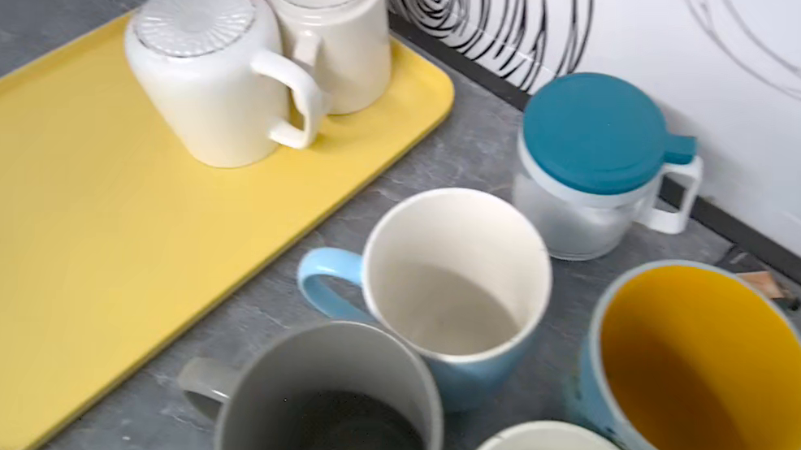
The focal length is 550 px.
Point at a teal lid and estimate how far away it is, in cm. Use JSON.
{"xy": [598, 140], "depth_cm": 30.8}
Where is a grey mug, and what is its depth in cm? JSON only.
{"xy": [322, 361], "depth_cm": 23.5}
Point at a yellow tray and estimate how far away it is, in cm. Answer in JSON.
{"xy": [34, 235], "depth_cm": 36.3}
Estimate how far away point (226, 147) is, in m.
0.37
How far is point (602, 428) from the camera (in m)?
0.21
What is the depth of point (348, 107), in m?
0.42
